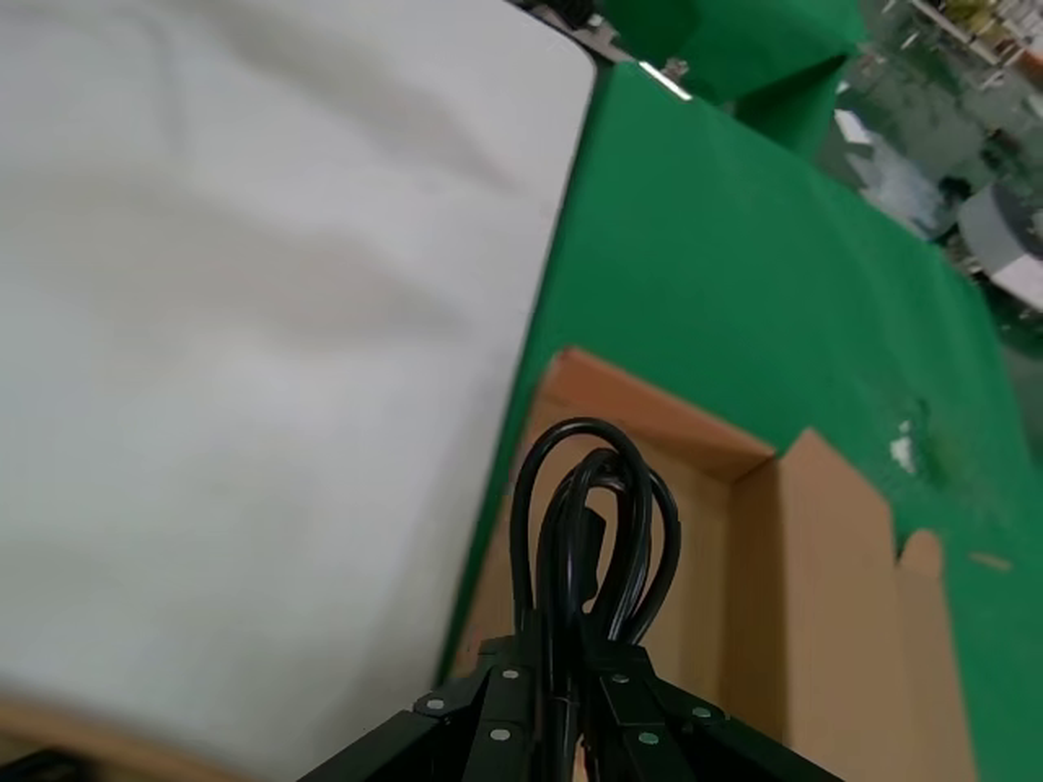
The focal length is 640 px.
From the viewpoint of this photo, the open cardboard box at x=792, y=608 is 0.398 m away.
